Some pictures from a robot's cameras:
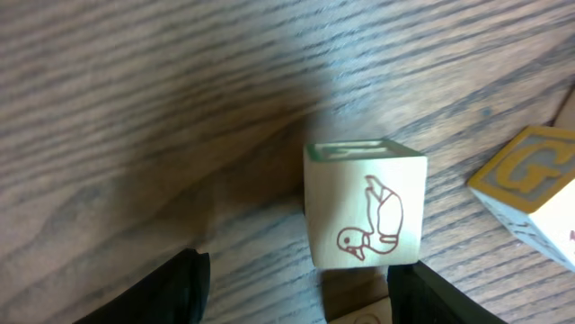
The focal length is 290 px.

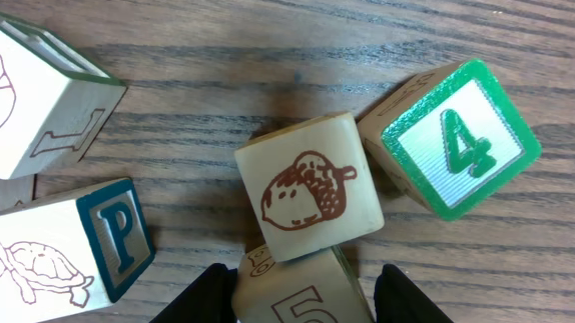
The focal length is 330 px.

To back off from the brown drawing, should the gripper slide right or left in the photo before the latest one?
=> left
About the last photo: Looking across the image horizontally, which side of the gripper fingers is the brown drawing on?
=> left
